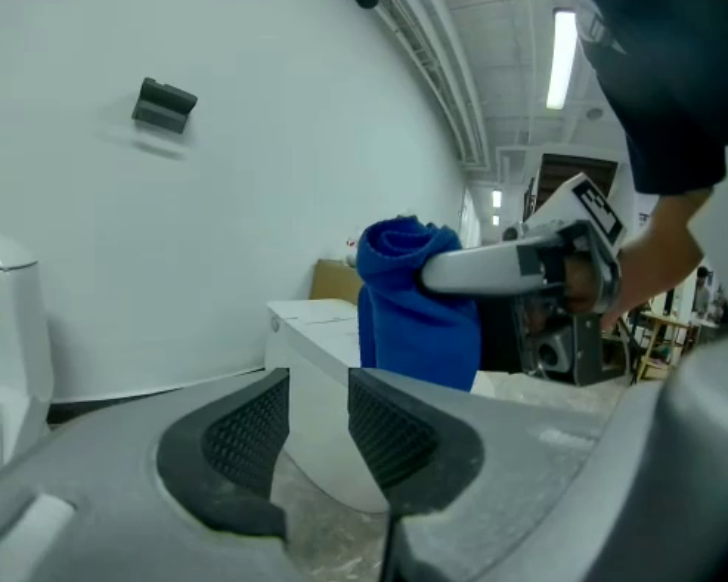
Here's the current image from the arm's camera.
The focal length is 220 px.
depth reading for the cloth located at 412,309 - 0.14 m
pixel 133,135 z distance from camera - 0.32 m
viewer distance to pixel 505,250 - 0.13 m
which farther pixel 406,70 vs pixel 182,374 - pixel 406,70
closest to lens, pixel 282,274 or pixel 341,179 - pixel 282,274
true distance pixel 182,374 to the cloth located at 412,309 - 0.94 m
